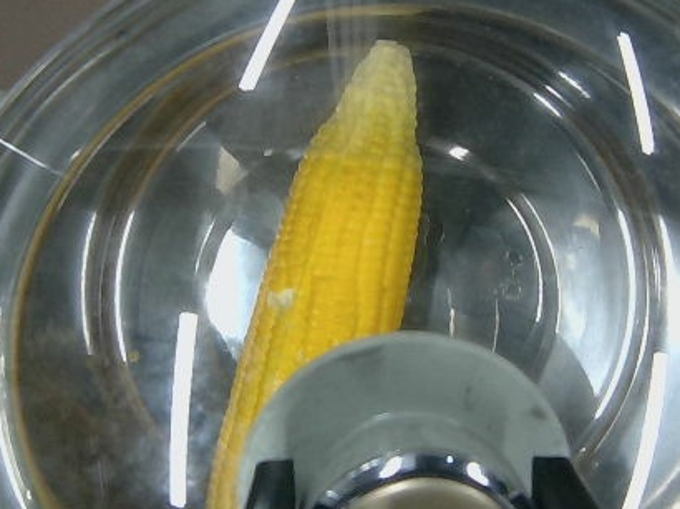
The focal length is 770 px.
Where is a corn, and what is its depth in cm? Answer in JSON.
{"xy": [342, 254], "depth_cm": 23.1}
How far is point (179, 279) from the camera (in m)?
0.285
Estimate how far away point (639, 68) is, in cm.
20.4
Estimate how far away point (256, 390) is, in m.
0.241
